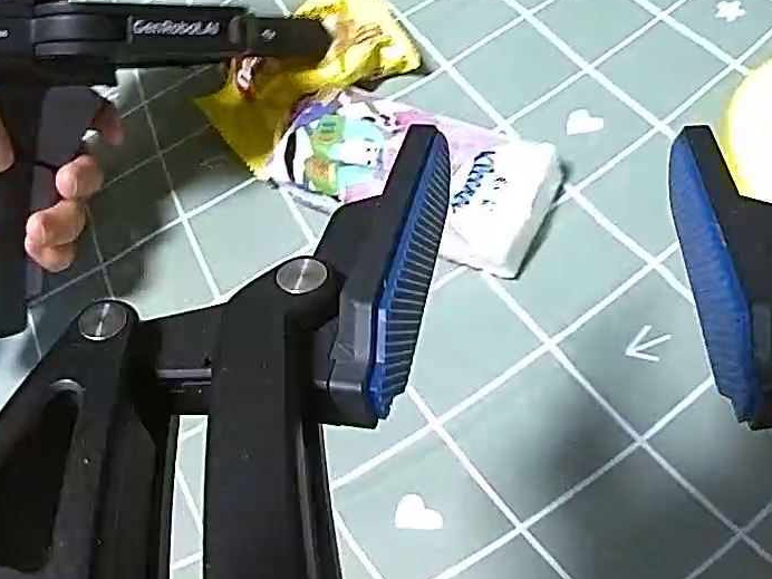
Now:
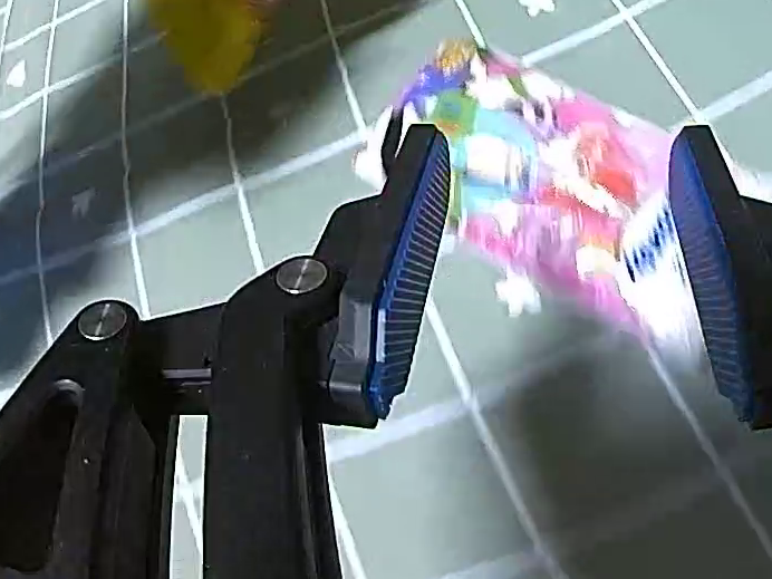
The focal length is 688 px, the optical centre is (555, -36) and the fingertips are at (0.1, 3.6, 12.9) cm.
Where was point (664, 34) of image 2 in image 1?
[475, 74]
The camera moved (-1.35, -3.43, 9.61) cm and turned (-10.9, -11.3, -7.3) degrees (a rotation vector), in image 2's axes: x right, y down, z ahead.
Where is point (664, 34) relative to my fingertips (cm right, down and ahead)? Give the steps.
Match in image 1: (475, 74)
Lens distortion: small
Without the rotation = (475, 74) rotated by (10.9, 11.3, 7.3) degrees = (607, -60)
Disparity in y = -60 - 34 = -94 px
Pixels from centre = -60 - (-36) = -24 px
Depth = (focal length × move down - pixels from centre × move ahead) / disparity = (688 × (-3.43) - (-24) × 9.61) / (-94) = (-2359.84 - (-230.64)) / (-94) = -2129.2 / (-94) = 22.7 cm
Right of the camera = (x - centre x) × depth / focal length = (664 - 555) × 22.7 / 688 = 3.6 cm
Down from the camera = (y - centre y) × depth / focal length = (34 - (-36)) × 22.7 / 688 = 2.3 cm
Offset = (right, down, depth) - fingertips = (3.6, 2.3, 22.7) - (0.1, 3.6, 12.9) = (3.5, -1.3, 9.8) cm
Between the fingers? no
